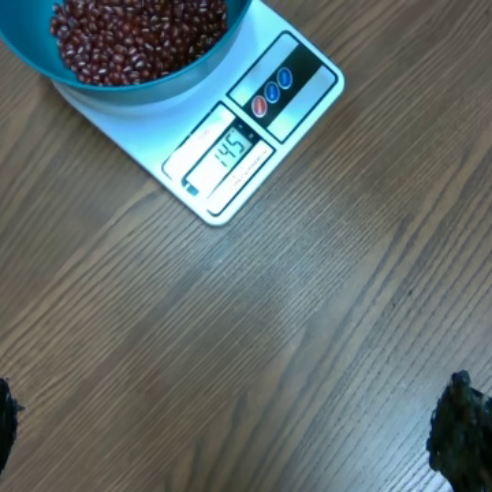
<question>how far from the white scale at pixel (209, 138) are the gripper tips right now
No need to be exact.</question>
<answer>0.25m</answer>
